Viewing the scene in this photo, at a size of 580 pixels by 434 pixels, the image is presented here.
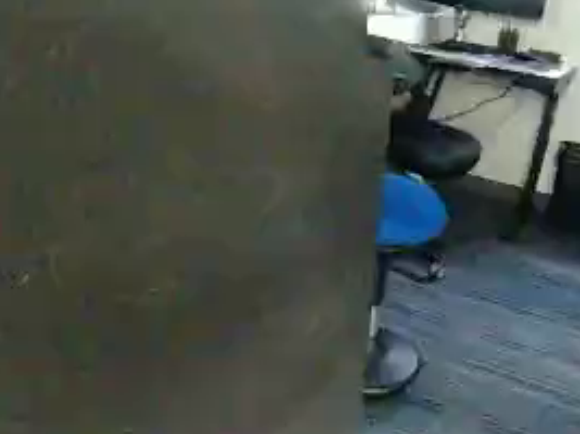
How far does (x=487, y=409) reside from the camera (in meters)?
1.359

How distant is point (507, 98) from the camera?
2888mm

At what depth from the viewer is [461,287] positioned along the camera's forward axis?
201.7 cm

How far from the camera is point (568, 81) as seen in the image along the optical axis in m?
2.443

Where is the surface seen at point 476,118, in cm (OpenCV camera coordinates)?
(106.4, -56.9, 302.5)

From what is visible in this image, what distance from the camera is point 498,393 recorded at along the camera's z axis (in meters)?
1.419

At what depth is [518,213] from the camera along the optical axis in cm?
270.3

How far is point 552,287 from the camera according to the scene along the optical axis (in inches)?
79.58

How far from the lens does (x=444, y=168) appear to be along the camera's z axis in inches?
73.86

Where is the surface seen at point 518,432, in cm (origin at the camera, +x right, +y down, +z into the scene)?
(61.8, 58.4, 126.2)

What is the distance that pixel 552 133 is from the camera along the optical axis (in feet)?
9.101

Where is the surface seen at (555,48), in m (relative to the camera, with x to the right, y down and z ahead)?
(1.330, -0.855, 2.654)
